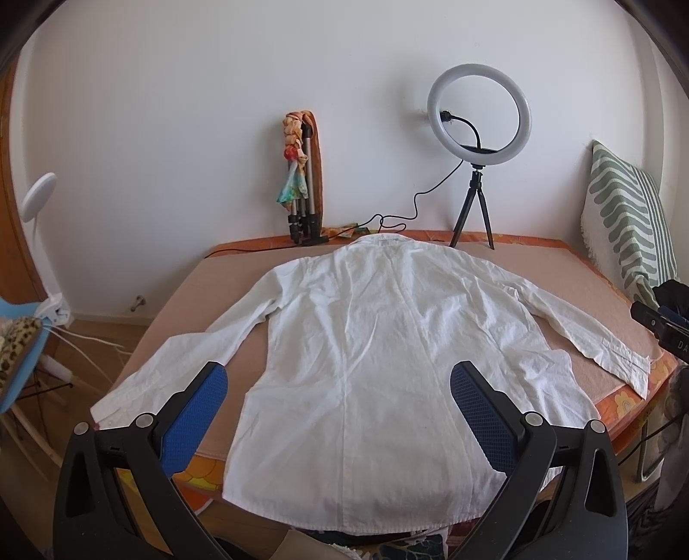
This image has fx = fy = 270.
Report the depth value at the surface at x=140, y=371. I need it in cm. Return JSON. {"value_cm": 31.1}
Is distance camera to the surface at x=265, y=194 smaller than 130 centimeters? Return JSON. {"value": true}
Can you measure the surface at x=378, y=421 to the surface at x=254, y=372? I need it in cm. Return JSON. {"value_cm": 17.2}
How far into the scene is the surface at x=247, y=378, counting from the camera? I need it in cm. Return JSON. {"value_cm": 31.8}
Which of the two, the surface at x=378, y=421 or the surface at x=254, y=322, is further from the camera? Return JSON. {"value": "surface at x=254, y=322"}
